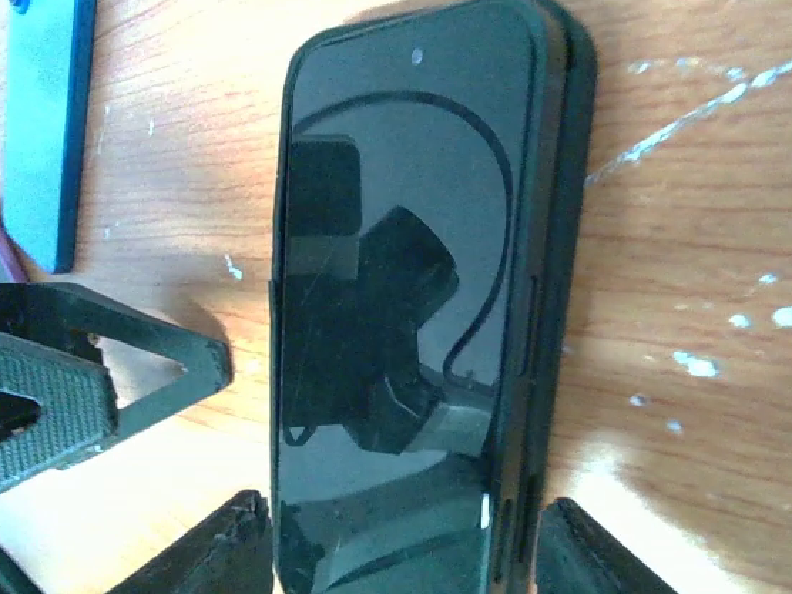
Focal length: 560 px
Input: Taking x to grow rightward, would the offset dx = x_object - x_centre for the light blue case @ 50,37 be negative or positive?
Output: Negative
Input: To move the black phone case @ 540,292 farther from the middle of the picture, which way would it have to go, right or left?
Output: Right
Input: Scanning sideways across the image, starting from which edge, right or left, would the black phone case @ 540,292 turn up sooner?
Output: Right
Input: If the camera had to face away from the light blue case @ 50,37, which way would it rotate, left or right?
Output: Right
